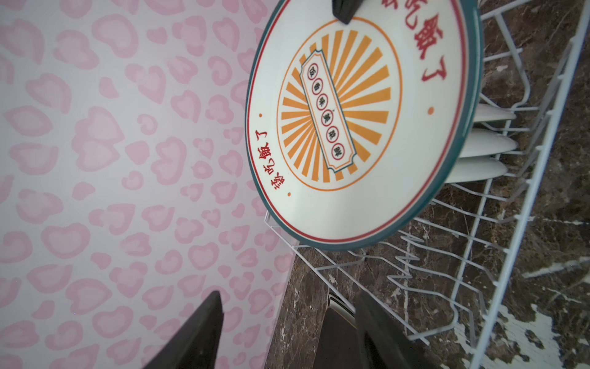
The plate near (363, 94), left or right of the fingertips, and how much? (in mm)
Maybe 55 millimeters to the right.
In the wrist camera, up or down from the end effector centerline, how far is the plate near (363, 94)? (in mm)
Estimate: 75 millimeters up.
How much farther forward along the gripper's axis is the plate near (363, 94) than the fingertips? (in mm)
The plate near (363, 94): 93 millimeters.
